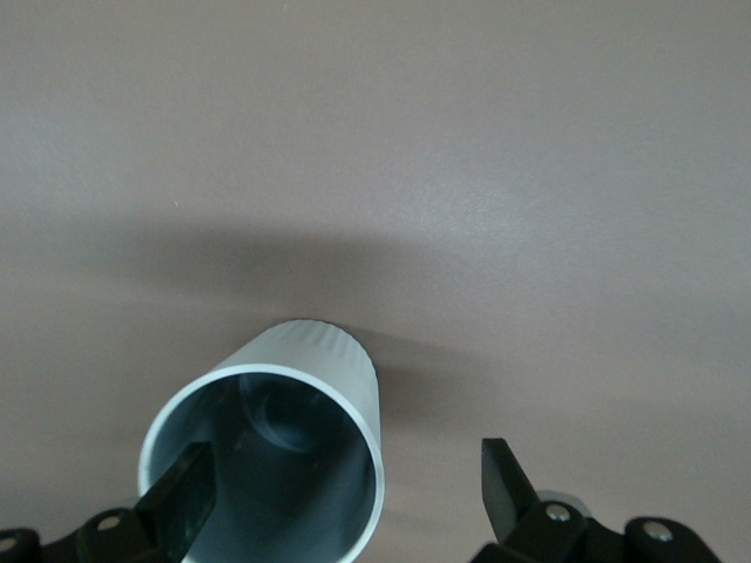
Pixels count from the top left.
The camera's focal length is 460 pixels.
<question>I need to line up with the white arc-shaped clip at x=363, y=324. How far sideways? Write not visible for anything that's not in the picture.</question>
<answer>not visible</answer>
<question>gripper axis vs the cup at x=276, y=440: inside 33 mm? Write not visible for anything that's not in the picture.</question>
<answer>Nope</answer>
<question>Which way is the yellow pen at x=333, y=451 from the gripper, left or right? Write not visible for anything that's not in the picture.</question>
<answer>not visible</answer>
